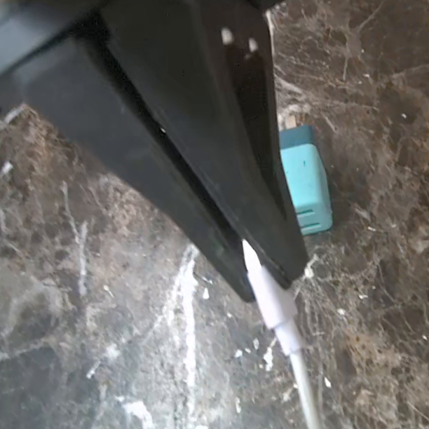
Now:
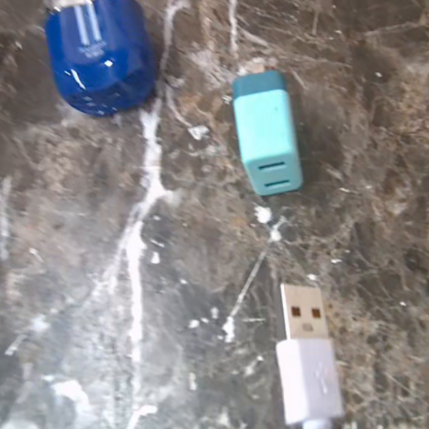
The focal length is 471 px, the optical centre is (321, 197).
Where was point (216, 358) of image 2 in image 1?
[258, 385]
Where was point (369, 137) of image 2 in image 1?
[394, 177]
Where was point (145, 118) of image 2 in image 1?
hidden
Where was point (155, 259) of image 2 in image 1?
[206, 294]
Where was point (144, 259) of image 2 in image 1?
[196, 294]
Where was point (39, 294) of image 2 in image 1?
[111, 326]
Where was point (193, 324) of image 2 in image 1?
[238, 353]
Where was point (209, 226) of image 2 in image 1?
hidden
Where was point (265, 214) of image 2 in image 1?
hidden
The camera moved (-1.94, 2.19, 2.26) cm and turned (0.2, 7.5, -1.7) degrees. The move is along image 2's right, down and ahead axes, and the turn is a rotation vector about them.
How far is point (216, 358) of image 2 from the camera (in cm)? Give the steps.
Match in image 1: (258, 385)
Lens distortion: small, but non-square pixels can throw off triangulation
Estimated depth ≈ 21.6 cm
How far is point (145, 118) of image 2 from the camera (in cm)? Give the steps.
Match in image 1: hidden, so can't triangulate
Estimated depth ≈ 27.4 cm
